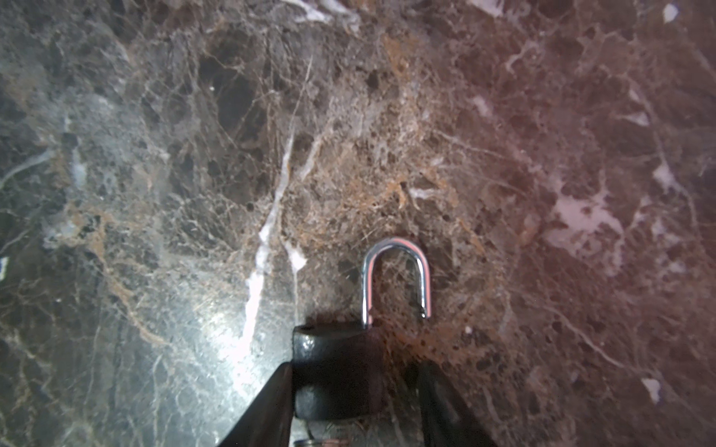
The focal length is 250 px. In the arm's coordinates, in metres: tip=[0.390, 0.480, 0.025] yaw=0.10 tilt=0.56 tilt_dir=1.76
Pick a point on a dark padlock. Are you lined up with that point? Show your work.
Dark padlock: at (339, 384)
Where the gripper would land: (352, 373)
Offset right in the picture ≈ -0.004 m
Offset up in the picture ≈ -0.001 m
Picture right, in the arm's axes = (cos(yaw), sin(yaw)) = (cos(0.10), sin(0.10)) = (0.995, 0.100)
Picture up, in the arm's axes = (-sin(yaw), cos(yaw)) = (-0.100, 0.995)
Move = offset right · picture right + offset up · picture up = -0.004 · (0.995, 0.100) + (-0.001) · (-0.100, 0.995) = (-0.004, -0.001) m
Goal = tip + move = (0.390, 0.480) + (-0.004, -0.001) = (0.386, 0.479) m
Distance to move = √((-0.004)² + (-0.001)²) = 0.004 m
Lined up (within 0.02 m)? 0.004 < 0.02, so yes
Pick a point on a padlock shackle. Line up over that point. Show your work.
Padlock shackle: at (393, 243)
Where the gripper would land: (352, 373)
Offset right in the picture ≈ 0.017 m
Offset up in the picture ≈ 0.046 m
Picture right, in the arm's axes = (cos(yaw), sin(yaw)) = (cos(0.10), sin(0.10)) = (0.995, 0.100)
Picture up, in the arm's axes = (-sin(yaw), cos(yaw)) = (-0.100, 0.995)
Move = offset right · picture right + offset up · picture up = 0.017 · (0.995, 0.100) + 0.046 · (-0.100, 0.995) = (0.012, 0.047) m
Goal = tip + move = (0.390, 0.480) + (0.012, 0.047) = (0.402, 0.527) m
Distance to move = √(0.012² + 0.047²) = 0.049 m
Already lined up (within 0.02 m)? 0.049 ≥ 0.02, so no
